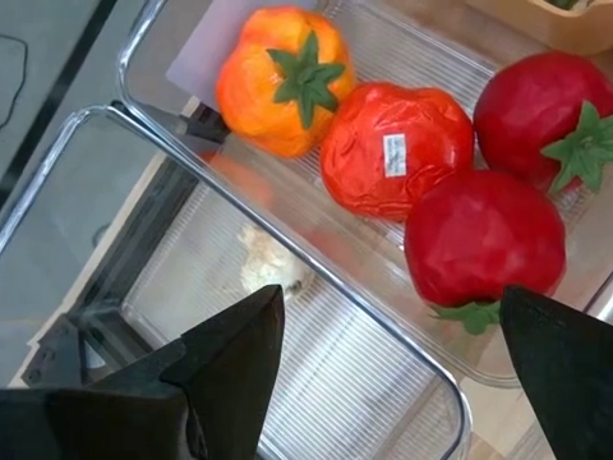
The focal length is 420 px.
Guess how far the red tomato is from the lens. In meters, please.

From the viewpoint of this photo, the red tomato is 0.198 meters away.

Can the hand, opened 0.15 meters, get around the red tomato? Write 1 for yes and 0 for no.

1

